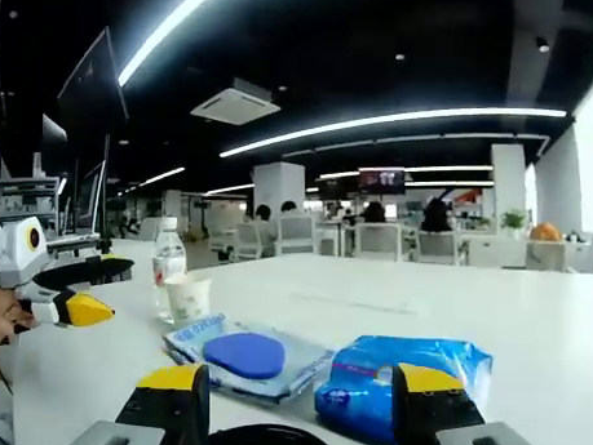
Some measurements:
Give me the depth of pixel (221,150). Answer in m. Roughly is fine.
Roughly 5.10 metres.
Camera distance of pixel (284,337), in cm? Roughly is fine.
Roughly 32 centimetres.
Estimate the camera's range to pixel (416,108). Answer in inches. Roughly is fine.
Roughly 144 inches.
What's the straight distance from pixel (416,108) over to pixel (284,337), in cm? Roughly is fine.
Roughly 425 centimetres.
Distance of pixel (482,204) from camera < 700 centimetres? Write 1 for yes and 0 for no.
1
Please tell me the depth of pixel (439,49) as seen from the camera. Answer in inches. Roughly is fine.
Roughly 89 inches.
